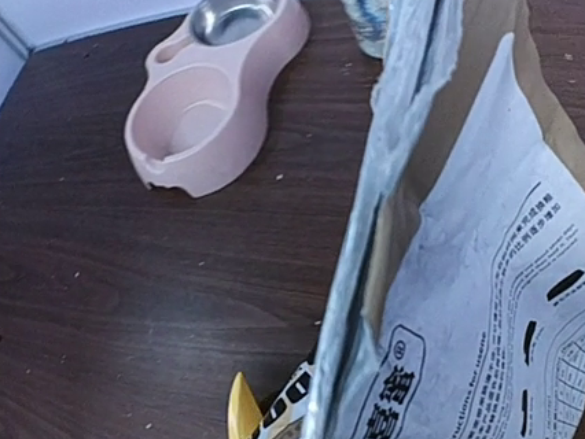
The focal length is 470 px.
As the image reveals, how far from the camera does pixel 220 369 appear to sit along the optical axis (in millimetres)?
386

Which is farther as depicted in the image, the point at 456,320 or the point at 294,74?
the point at 294,74

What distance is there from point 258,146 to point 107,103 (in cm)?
26.9

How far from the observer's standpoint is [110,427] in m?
0.389

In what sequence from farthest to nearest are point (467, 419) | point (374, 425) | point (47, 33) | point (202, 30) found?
1. point (47, 33)
2. point (202, 30)
3. point (467, 419)
4. point (374, 425)

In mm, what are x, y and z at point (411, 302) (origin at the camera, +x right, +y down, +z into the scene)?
(29, 20, 111)

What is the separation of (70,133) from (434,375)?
0.618 metres

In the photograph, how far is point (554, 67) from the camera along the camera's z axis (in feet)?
1.361

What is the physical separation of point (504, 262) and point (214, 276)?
0.328 meters

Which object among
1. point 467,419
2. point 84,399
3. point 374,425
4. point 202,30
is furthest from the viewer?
point 202,30

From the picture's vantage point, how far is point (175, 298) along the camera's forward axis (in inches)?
16.94

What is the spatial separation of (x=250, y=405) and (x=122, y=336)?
0.173m

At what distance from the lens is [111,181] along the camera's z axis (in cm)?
52.7

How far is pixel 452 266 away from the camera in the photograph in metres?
0.120

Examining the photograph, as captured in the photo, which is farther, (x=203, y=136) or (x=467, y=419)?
(x=203, y=136)

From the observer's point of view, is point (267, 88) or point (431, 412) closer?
point (431, 412)

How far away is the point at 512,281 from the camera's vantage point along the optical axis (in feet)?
0.450

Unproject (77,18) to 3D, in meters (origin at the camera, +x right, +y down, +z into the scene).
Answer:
(-0.383, -0.357, 0.718)

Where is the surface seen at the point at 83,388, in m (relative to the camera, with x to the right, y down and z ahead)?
(-0.210, 0.171, 0.416)

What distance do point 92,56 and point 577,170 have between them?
28.63 inches

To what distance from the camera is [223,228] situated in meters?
0.449

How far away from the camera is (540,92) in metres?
0.117

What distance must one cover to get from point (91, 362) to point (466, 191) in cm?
42.7
